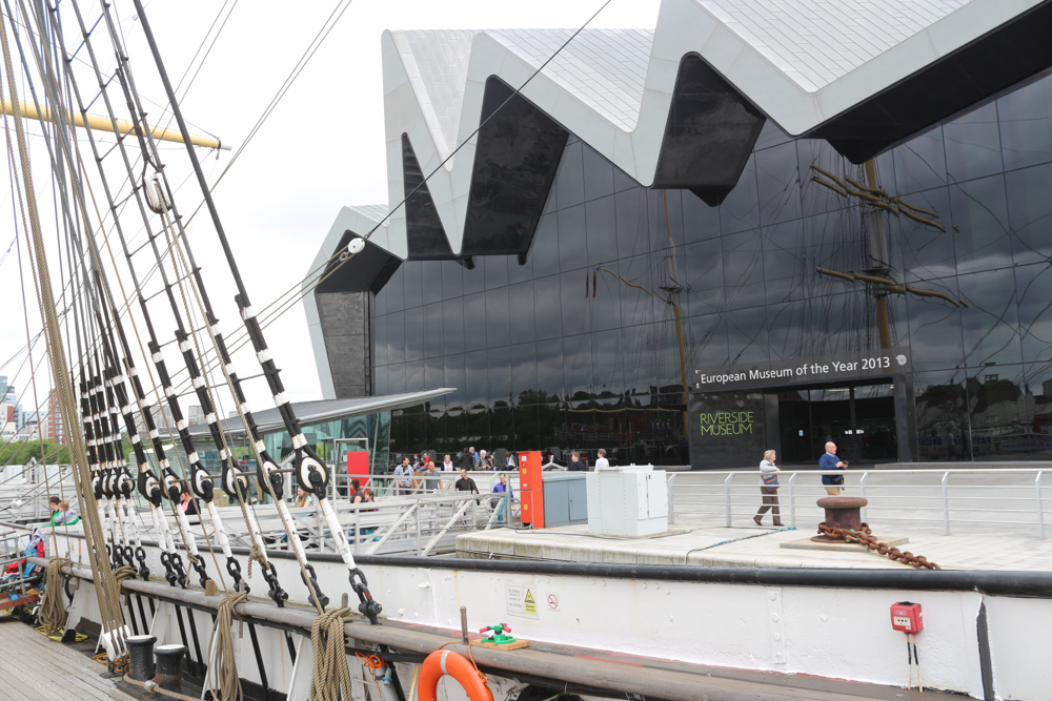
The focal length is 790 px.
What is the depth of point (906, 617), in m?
4.020
